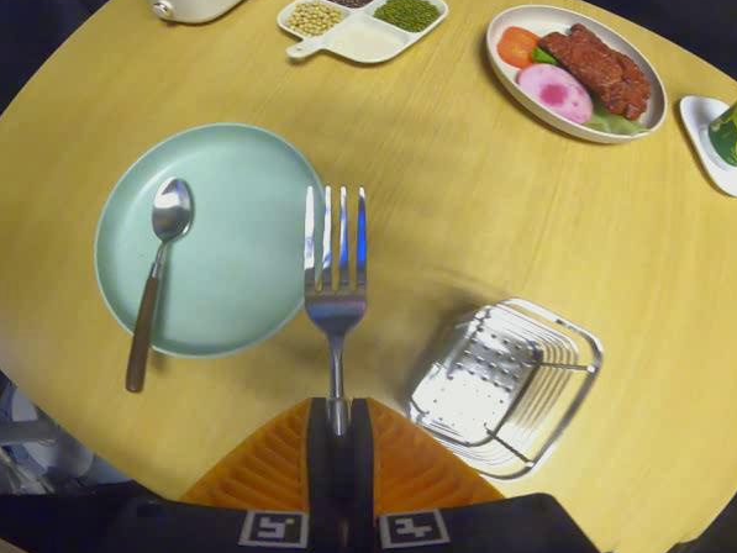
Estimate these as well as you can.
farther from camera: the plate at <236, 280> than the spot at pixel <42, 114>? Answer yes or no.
no
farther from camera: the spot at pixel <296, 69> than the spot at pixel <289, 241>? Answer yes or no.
yes
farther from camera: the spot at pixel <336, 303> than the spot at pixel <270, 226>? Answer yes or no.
no
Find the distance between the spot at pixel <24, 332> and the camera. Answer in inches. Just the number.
11.7
